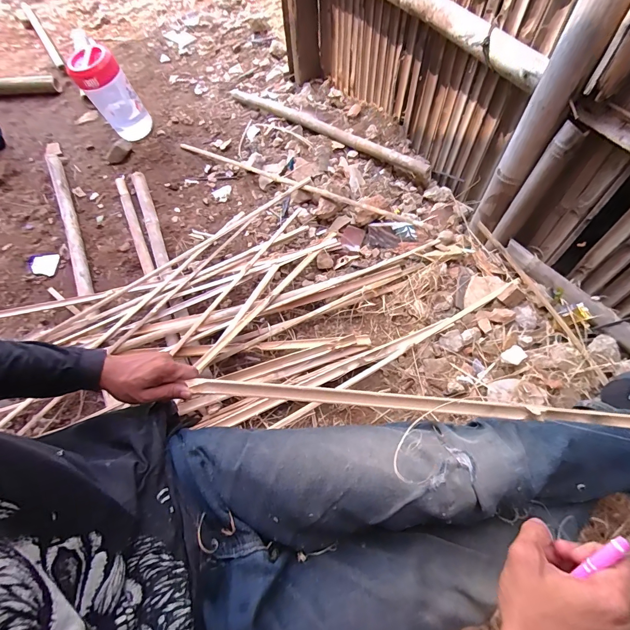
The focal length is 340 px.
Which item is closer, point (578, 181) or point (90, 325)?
point (578, 181)

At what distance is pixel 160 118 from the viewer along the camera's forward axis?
1.394 m

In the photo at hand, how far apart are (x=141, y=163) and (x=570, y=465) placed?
148.2 centimetres

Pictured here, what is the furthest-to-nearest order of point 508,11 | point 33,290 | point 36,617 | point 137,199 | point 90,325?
1. point 137,199
2. point 33,290
3. point 90,325
4. point 508,11
5. point 36,617

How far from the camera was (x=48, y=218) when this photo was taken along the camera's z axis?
1.182 meters

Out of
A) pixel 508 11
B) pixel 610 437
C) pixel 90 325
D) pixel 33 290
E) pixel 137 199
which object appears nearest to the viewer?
pixel 610 437

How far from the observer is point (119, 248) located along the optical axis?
3.578 feet

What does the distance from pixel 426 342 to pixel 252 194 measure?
0.746 metres

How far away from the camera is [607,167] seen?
2.198ft

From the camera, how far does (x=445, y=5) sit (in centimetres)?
75.3

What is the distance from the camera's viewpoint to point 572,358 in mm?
739

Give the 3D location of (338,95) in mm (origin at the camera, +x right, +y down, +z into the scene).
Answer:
(85, -787, 1236)

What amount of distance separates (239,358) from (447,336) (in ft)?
1.701

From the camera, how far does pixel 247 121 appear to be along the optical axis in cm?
131.4

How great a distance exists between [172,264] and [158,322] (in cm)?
17.3

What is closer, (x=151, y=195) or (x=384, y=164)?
(x=384, y=164)

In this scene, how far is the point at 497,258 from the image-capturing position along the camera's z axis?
0.893 meters

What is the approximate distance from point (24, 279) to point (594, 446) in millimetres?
1431

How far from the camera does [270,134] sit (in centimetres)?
124.1

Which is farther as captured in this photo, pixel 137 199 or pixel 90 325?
pixel 137 199

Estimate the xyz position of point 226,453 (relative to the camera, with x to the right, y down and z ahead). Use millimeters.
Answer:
(-115, 181, 448)

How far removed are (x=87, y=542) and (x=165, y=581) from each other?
0.300ft

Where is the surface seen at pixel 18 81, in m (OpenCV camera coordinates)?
(-1.330, -1.050, 1.547)
